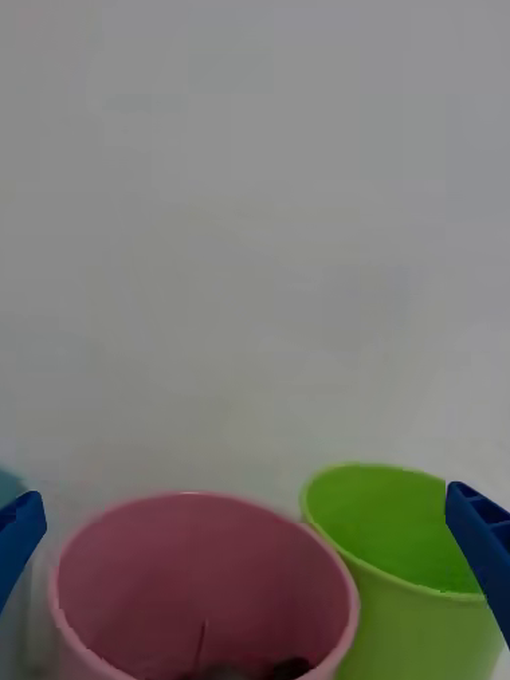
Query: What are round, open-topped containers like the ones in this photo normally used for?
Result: Holding or storing things
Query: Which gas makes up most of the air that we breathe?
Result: Nitrogen
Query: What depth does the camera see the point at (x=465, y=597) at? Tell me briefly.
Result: Roughly 30.1 centimetres.
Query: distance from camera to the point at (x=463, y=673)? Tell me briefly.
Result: It's roughly 32.1 centimetres from the lens.
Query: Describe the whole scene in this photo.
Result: A pink container and a lime green one stand next to each other in the lower part of the view, against a plain pale background. Some dark items lie inside the pink container, and part of something bluish shows at the left edge. Blue gripper fingers reach in from both sides.
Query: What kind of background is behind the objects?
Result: A plain, pale grey or white surface
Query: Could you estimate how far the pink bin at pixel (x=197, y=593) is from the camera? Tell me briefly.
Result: Somewhere near 37.0 centimetres.
